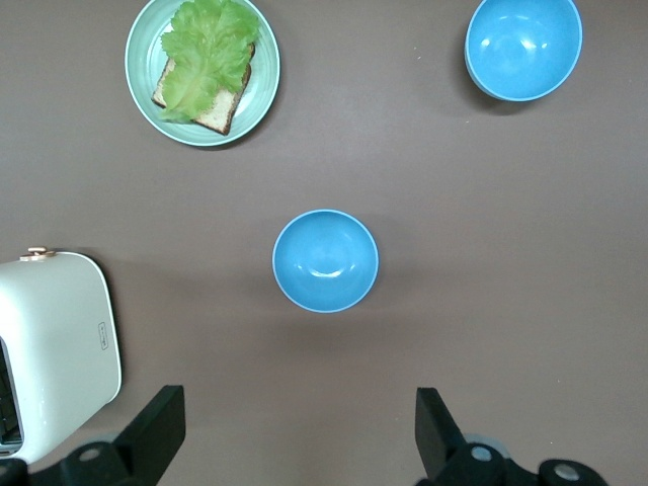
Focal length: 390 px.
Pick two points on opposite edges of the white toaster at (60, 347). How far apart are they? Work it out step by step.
Actual span ~ 24.4 cm
Edge pixels: (60, 252), (60, 442)
Span in the image = 442 - 252 = 190 px
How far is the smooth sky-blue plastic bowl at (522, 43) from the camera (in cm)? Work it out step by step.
Actual span ~ 13.4 cm
Edge pixels: (465, 50), (580, 50)
Span in the image = 580 - 465 = 115 px
Depth = focal length * actual span / span in the image = 390 * 13.4 / 115 = 45.4 cm
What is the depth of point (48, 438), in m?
0.45
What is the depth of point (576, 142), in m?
0.52
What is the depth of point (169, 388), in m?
0.15
